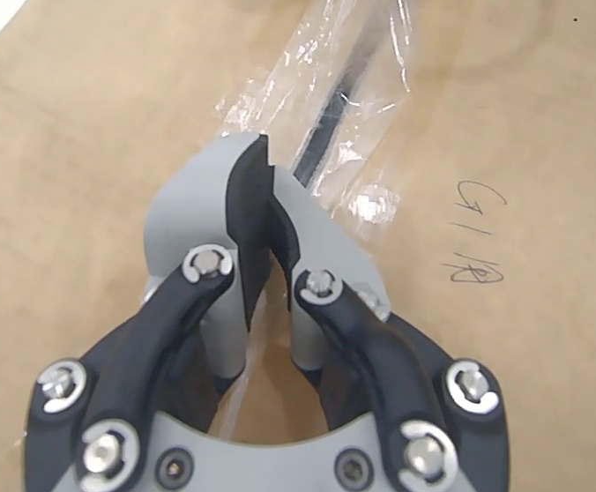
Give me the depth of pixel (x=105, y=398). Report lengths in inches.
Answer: Its depth is about 2.7 inches.
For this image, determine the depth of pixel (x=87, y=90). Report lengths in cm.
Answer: Looks like 13.2 centimetres.
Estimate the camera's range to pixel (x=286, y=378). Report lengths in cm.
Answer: It's about 12.4 centimetres away.
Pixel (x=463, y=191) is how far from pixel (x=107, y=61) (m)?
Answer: My estimate is 0.130 metres.
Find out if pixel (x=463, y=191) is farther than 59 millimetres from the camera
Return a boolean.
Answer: true
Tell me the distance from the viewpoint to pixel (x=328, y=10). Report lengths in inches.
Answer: The depth is 5.8 inches.
